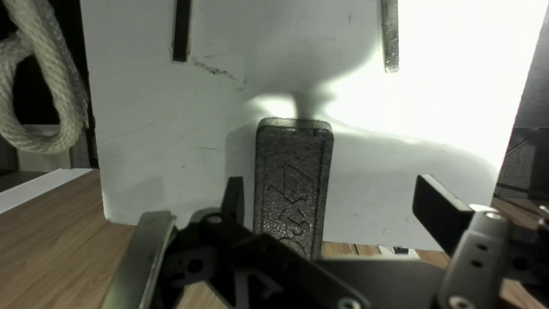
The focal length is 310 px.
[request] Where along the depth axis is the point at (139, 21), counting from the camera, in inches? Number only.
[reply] 8.6
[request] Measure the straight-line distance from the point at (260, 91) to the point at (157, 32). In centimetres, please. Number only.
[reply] 8.2
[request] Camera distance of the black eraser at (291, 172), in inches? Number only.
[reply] 8.2
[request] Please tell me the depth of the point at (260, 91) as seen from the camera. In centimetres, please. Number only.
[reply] 22.0
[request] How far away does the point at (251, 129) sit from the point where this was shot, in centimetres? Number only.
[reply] 22.8
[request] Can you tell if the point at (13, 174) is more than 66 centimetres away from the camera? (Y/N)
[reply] Y
